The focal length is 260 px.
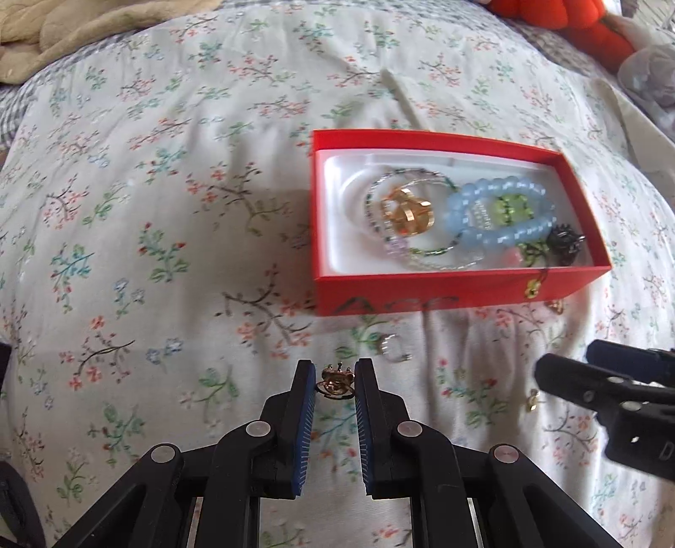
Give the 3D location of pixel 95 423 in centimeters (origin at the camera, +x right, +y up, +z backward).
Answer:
(-14.8, -8.5, -13.0)

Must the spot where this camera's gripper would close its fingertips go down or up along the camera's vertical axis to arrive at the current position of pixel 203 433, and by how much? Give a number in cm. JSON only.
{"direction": "down", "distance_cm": 4.7}

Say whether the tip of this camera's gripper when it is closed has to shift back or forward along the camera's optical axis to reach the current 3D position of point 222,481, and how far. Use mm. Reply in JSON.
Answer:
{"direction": "back", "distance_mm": 75}

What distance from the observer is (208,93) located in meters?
0.26

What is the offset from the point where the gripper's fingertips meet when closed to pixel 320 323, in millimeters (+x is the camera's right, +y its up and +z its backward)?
(-10, 13, -44)

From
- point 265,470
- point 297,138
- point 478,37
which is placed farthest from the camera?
point 478,37

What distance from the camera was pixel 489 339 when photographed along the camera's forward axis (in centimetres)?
17.4

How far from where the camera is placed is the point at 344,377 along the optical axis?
12.3 cm

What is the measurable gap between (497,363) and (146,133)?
1.129 feet

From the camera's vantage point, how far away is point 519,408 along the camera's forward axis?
6.08 inches

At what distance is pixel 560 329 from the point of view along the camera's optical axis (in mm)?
176

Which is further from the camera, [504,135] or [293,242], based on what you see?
[504,135]

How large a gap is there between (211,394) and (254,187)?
13.9 cm

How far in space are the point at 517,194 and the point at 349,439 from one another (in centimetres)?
17.9

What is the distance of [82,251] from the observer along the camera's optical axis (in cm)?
17.2

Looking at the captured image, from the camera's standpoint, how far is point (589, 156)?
0.841ft

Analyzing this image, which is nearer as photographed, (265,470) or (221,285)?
(265,470)

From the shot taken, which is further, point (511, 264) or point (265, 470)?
point (511, 264)

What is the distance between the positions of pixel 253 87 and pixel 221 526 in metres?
0.35

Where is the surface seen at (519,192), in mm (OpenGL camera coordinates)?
(116, 59, -168)

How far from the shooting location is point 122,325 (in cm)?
15.7

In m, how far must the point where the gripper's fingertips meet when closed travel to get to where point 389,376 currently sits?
0.05

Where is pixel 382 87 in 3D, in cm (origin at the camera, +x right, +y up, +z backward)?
(4.6, 21.0, -28.0)

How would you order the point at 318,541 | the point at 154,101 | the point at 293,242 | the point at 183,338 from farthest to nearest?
the point at 154,101, the point at 293,242, the point at 183,338, the point at 318,541

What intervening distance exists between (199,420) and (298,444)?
0.342ft

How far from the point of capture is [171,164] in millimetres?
208

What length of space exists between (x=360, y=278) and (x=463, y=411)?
106 mm
